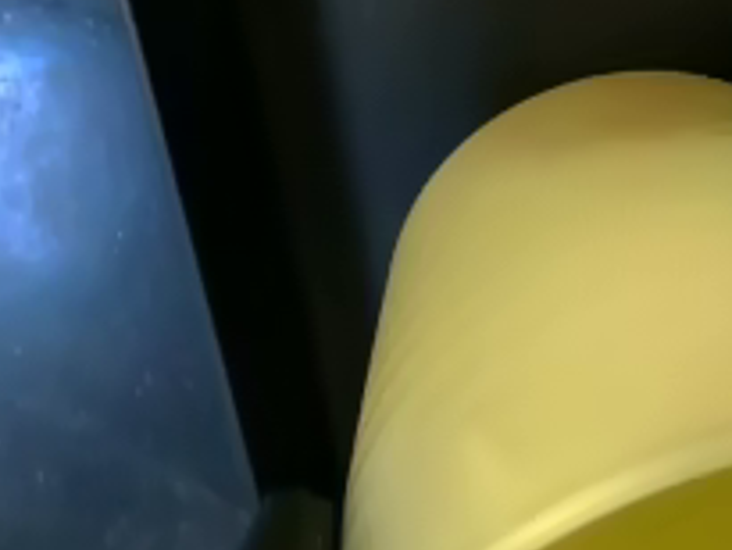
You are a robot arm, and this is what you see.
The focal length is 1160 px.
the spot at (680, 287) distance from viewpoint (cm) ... 8
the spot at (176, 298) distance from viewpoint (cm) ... 18
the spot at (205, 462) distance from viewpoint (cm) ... 19
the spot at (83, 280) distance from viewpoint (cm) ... 18
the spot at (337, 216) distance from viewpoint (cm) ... 17
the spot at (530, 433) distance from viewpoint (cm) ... 7
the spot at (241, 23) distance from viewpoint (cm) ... 16
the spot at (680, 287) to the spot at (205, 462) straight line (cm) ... 12
